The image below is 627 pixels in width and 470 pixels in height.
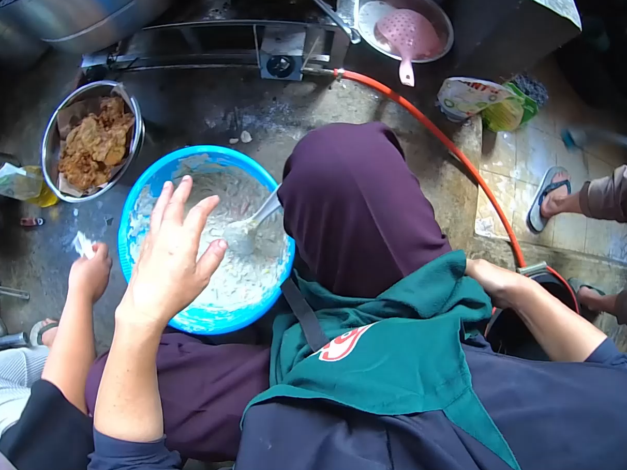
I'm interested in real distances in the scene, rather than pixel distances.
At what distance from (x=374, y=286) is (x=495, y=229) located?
0.698 m

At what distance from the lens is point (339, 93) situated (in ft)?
2.367

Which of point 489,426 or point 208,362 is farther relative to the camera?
point 208,362

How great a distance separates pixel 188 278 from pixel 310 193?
0.145 m

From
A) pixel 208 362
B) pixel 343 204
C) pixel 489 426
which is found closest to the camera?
pixel 489 426

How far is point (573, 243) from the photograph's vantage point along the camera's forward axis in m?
0.876

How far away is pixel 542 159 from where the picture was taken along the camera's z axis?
0.863 meters

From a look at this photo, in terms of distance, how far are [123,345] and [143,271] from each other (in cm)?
7.6

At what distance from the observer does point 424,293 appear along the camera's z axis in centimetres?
32.4

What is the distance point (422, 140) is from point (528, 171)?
0.456 metres

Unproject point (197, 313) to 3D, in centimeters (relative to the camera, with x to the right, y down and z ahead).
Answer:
(-19.6, 13.2, 50.4)

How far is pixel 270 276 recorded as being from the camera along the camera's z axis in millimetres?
556

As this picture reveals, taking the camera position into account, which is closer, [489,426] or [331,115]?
[489,426]

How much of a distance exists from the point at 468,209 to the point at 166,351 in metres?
0.742

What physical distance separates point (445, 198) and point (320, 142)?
0.553m

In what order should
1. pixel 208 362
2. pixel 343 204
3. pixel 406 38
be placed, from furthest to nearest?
1. pixel 406 38
2. pixel 208 362
3. pixel 343 204

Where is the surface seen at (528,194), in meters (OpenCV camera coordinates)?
(0.701, -0.136, 0.859)

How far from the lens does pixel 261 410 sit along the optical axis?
0.215 meters

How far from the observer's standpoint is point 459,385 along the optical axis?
0.182m

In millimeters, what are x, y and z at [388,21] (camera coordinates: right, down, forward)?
(192, -543, 656)

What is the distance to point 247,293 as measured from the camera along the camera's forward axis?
21.61 inches

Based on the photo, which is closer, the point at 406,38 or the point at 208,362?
the point at 208,362

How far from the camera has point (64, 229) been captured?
701 millimetres
